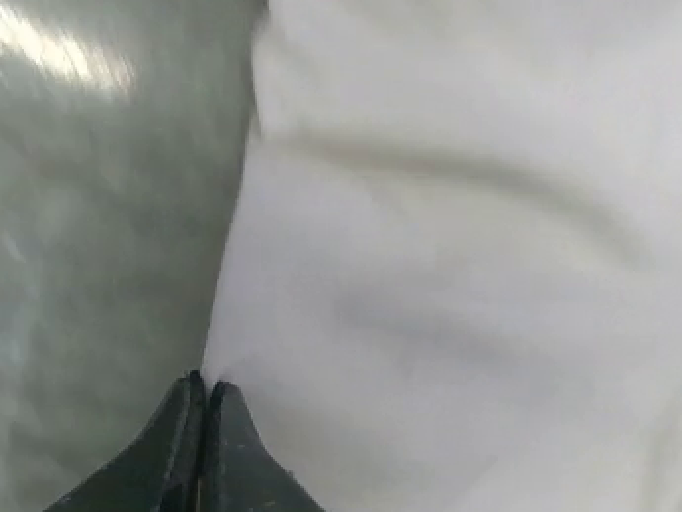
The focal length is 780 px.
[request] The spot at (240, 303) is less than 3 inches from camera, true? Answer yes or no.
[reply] No.
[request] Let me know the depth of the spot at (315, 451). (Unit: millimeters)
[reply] 196 millimeters.
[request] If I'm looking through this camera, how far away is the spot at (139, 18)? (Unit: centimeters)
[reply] 18.5 centimeters.
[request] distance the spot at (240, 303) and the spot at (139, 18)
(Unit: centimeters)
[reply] 7.3 centimeters.
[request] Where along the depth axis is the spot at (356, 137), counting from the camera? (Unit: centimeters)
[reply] 19.1 centimeters.
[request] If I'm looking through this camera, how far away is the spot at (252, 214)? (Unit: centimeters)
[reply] 19.2 centimeters.
